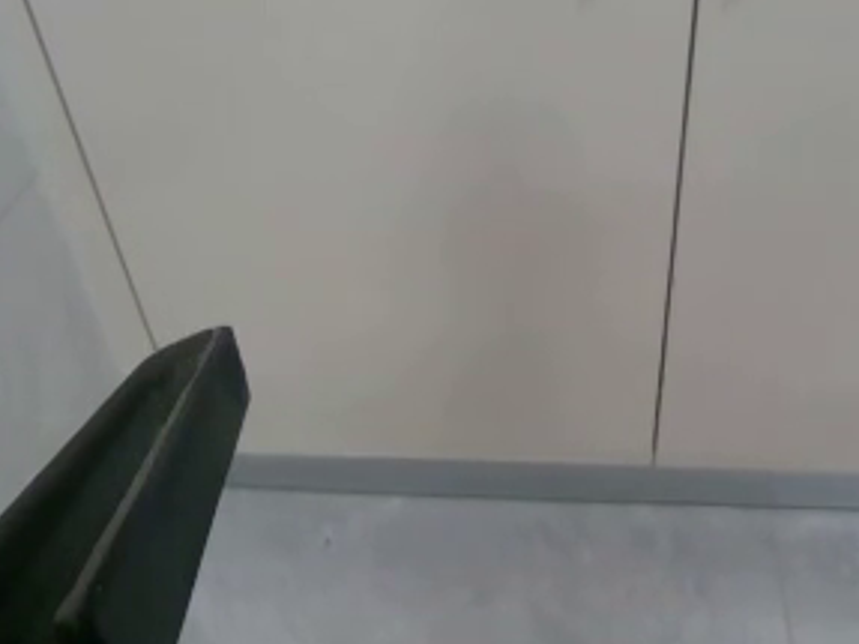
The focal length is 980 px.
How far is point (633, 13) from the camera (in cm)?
59.7
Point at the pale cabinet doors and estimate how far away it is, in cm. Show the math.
Pixel: (450, 151)
Endpoints: (88, 154), (671, 154)
Size in the image = 671 - 88 = 583 px
True size ~ 40.1 cm
Distance from the camera = focal length * true size / size in the image = 980 * 40.1 / 583 = 67.4 cm
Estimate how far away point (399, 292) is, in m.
0.75
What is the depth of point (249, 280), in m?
0.75
